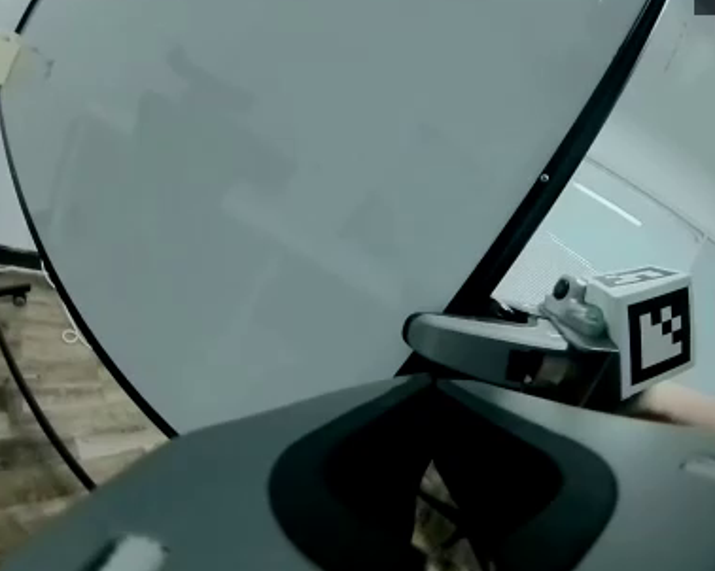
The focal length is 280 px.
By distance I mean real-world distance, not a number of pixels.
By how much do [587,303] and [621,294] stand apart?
39mm

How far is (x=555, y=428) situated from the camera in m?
0.063

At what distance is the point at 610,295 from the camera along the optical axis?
0.130m

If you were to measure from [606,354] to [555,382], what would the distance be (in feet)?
0.122

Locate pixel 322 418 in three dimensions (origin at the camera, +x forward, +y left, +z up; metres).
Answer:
(0.083, 0.011, -0.039)

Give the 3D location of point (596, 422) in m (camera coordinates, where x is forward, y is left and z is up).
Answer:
(0.060, -0.064, -0.042)

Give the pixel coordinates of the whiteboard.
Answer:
[335,103]

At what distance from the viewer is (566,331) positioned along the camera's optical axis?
155 mm

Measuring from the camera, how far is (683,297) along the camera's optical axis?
0.104 m

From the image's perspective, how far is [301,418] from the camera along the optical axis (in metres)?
0.084

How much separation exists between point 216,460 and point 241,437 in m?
0.012

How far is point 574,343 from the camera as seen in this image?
0.142 metres

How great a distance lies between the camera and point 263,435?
0.246 ft

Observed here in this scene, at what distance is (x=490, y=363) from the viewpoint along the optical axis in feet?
0.518
